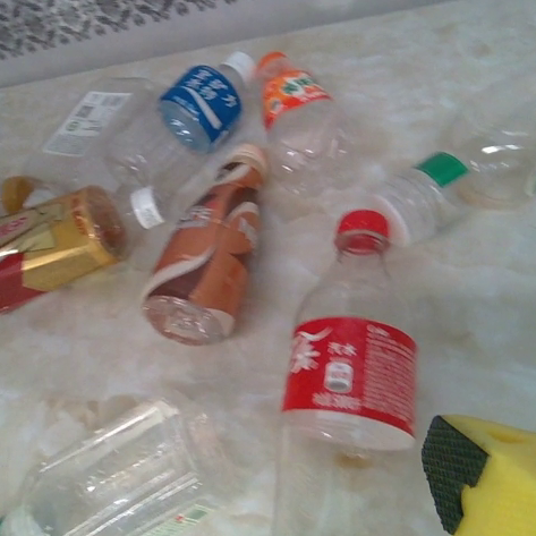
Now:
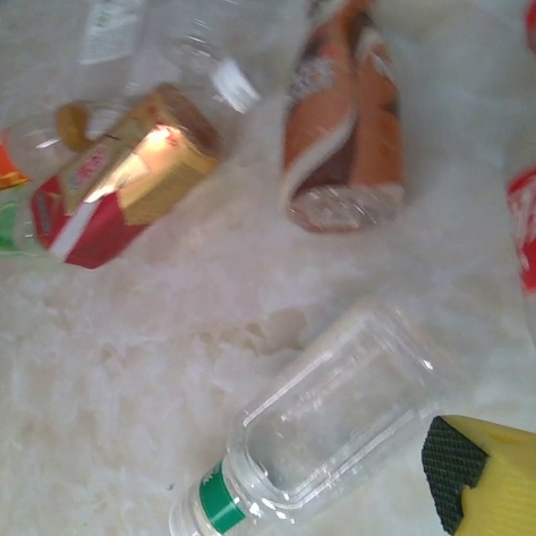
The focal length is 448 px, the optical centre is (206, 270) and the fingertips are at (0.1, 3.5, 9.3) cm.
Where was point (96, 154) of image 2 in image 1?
[20, 220]
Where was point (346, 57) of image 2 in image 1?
[223, 212]
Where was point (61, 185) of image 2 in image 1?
out of view
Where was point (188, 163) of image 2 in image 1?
[89, 252]
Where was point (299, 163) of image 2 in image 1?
[161, 274]
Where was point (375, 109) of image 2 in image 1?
[227, 254]
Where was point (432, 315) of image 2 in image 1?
[230, 429]
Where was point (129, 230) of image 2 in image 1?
[24, 292]
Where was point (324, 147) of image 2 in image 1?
[181, 268]
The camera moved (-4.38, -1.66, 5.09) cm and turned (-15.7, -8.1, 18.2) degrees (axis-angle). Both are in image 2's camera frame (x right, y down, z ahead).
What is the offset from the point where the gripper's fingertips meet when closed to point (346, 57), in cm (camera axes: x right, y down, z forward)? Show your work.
In image 1: (223, 212)
Lens distortion: small
Without the rotation = (223, 212) rotated by (15.7, 8.1, -18.2) degrees = (249, 66)
Parallax in x = 249 − 346 = -97 px
Pixels from centre = 249 − 206 = 43 px
Depth = (focal length × move right − pixels from centre × move ahead) / parallax = (448 × (-4.38) − 43 × 5.09) / (-97) = (-1962.24 − 218.87) / (-97) = -2181.11 / (-97) = 22.5 cm
Right of the camera = (x − centre x) × depth / focal length = (346 − 206) × 22.5 / 448 = 7.0 cm
Down from the camera = (y − centre y) × depth / focal length = (57 − 270) × 22.5 / 448 = -10.7 cm
Offset = (right, down, depth) − fingertips = (7.0, -10.7, 22.5) − (0.1, 3.5, 9.3) = (6.9, -14.2, 13.2) cm
Would closing now pinch that exact spot? no
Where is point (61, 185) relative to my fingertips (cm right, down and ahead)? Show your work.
In image 1: out of view, so can't triangulate
Estimated depth ≈ 31.2 cm
Right of the camera = (x − centre x) × depth / focal length = (61 − 206) × 31.2 / 448 = -10.1 cm
Down from the camera = (y − centre y) × depth / focal length = (185 − 270) × 31.2 / 448 = -5.9 cm
Offset = (right, down, depth) − fingertips = (-10.1, -5.9, 31.2) − (0.1, 3.5, 9.3) = (-10.2, -9.4, 21.9) cm
Would closing now pinch that exact spot? no
